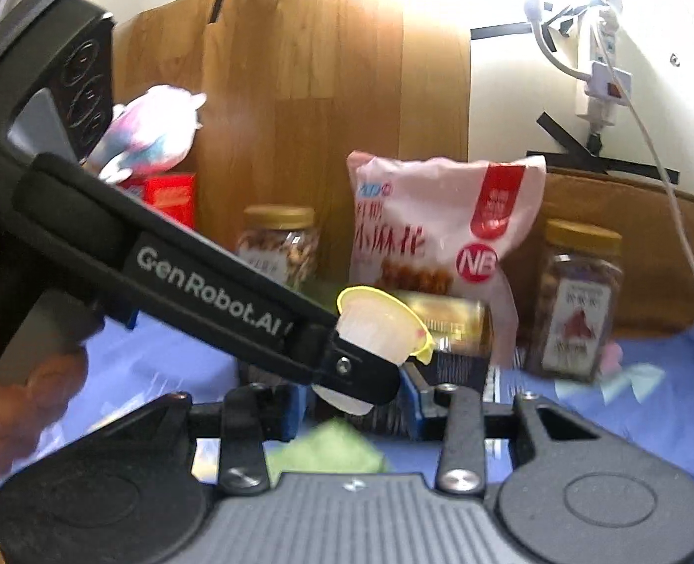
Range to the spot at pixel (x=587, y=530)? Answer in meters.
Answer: ~0.036 m
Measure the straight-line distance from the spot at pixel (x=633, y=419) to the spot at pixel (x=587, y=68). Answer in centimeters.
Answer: ~36.9 cm
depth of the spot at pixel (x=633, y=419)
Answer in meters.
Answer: ~0.245 m
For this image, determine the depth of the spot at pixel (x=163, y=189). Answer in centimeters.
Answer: ~45.4 cm
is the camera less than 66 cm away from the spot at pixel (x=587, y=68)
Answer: yes
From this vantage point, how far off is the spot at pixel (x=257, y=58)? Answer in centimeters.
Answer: ~46.0 cm
